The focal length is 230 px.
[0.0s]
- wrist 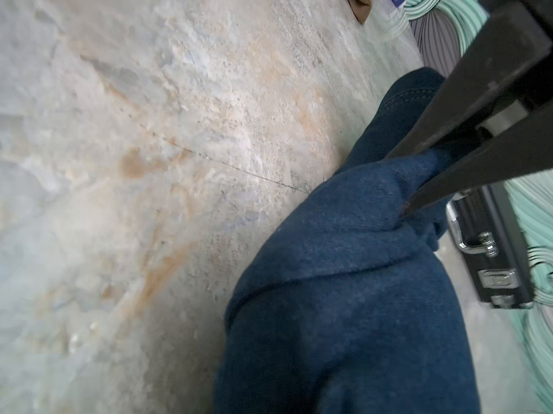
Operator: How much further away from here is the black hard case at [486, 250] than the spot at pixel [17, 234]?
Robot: 24.5 centimetres
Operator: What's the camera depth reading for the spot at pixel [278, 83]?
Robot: 16.9 centimetres
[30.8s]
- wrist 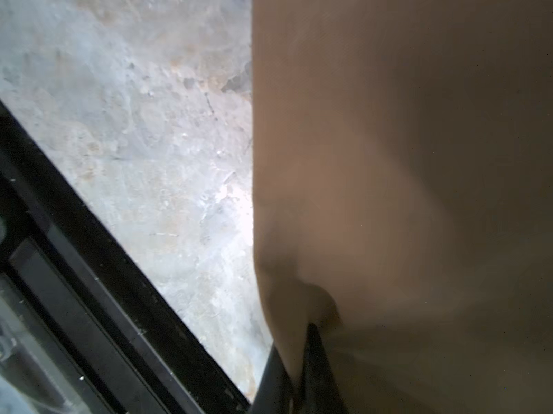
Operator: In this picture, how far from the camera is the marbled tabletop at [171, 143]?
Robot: 10.1 centimetres
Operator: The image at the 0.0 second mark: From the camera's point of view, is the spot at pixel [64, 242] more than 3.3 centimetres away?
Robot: yes
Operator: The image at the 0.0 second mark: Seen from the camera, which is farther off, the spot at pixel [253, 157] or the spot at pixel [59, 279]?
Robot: the spot at pixel [253, 157]
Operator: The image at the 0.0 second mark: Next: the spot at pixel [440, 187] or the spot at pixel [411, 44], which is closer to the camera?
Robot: the spot at pixel [440, 187]
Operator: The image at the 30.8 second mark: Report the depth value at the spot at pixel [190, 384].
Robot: 11.6 centimetres
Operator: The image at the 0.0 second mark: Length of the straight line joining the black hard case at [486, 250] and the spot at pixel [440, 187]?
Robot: 33.4 centimetres
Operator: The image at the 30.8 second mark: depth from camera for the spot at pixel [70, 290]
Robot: 12.4 centimetres
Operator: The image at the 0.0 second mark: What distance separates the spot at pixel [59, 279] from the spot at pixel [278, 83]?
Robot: 15.6 centimetres
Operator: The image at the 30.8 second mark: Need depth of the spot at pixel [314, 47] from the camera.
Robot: 8.3 centimetres
